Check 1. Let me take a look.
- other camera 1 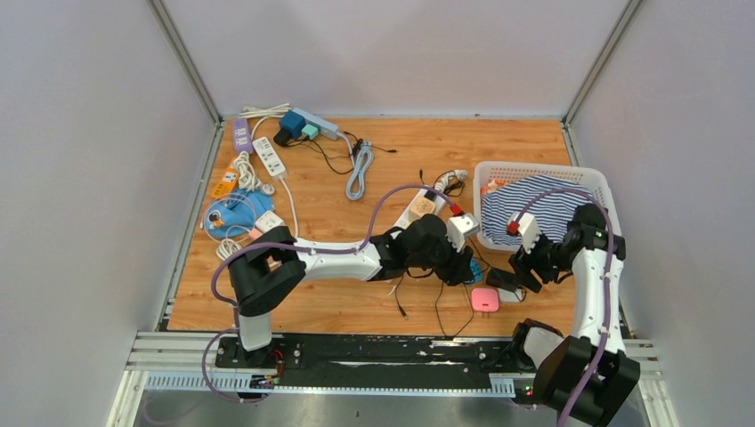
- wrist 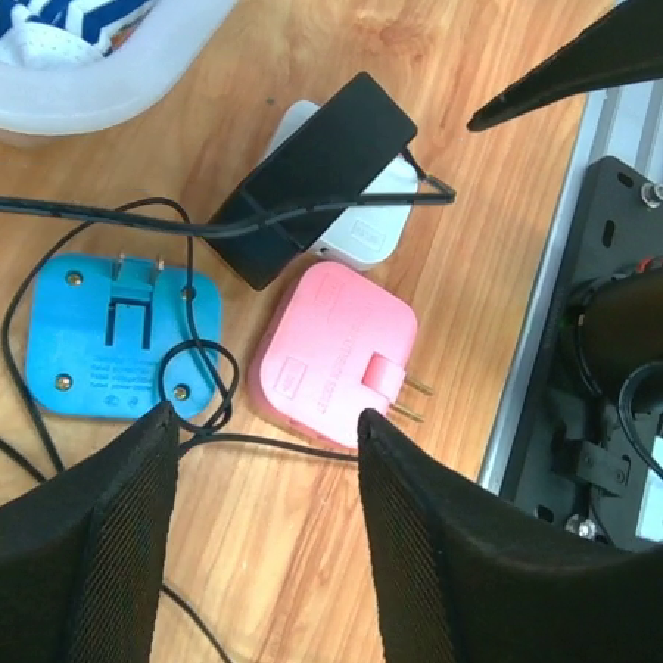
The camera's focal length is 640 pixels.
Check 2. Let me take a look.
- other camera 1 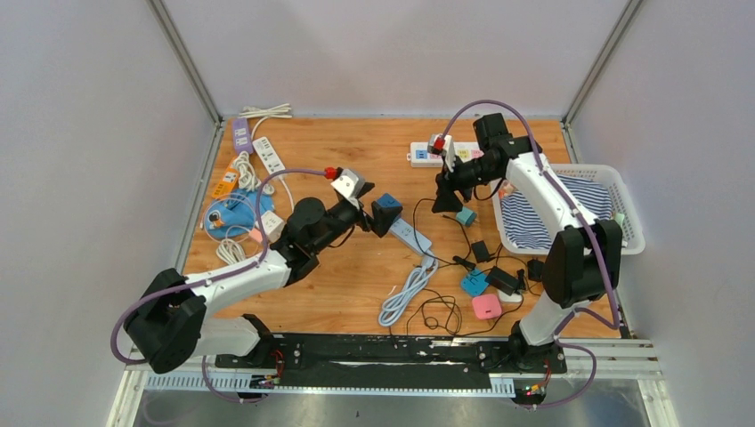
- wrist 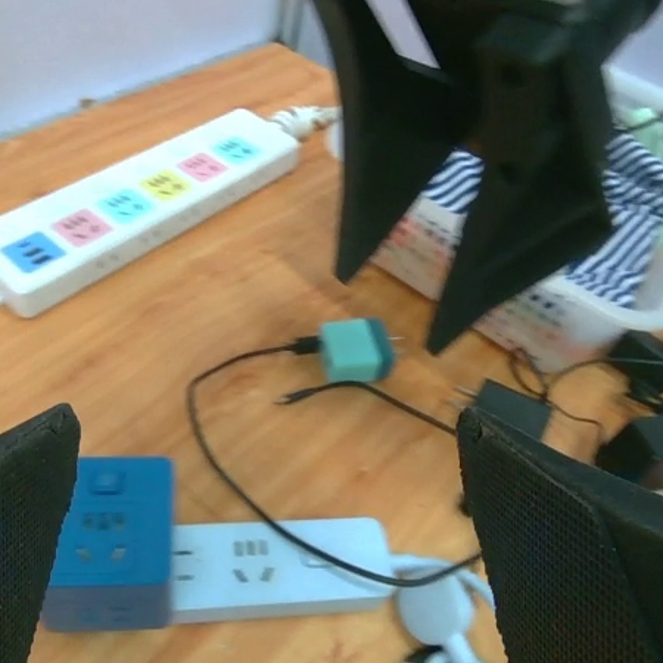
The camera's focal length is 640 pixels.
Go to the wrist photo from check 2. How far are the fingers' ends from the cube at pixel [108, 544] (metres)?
roughly 0.147 meters
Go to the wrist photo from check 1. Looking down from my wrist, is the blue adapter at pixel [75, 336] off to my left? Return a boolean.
true
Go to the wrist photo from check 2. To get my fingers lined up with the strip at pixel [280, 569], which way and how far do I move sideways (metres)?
right: 0.007 meters
